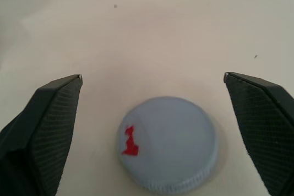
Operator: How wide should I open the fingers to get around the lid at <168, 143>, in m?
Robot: 0.053 metres
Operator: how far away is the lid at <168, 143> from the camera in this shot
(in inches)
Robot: 4.4 inches
